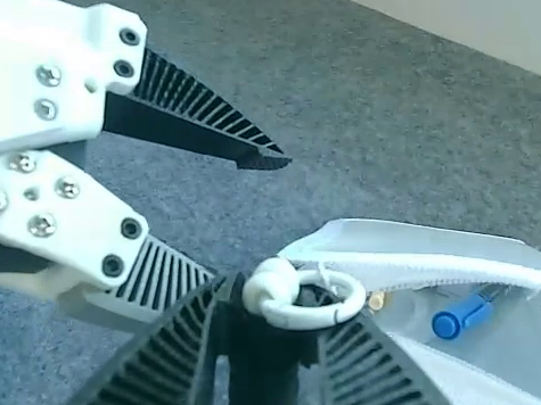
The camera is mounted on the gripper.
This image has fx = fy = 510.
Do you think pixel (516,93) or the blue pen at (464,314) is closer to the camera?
blue pen at (464,314)
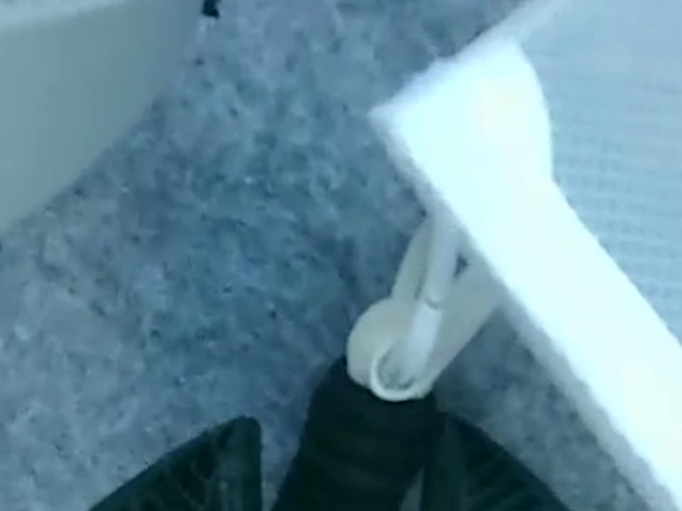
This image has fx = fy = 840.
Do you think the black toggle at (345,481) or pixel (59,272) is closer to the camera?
black toggle at (345,481)
